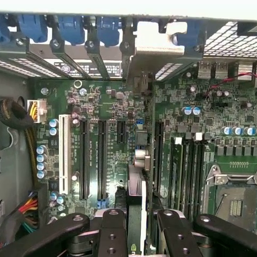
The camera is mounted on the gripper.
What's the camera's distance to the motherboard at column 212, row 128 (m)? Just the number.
0.237
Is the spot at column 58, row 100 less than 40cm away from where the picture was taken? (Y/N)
Y
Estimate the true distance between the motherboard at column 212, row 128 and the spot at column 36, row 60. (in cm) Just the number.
18.9
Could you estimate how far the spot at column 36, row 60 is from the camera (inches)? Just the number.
5.6
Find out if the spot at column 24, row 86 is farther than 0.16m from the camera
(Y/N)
Y
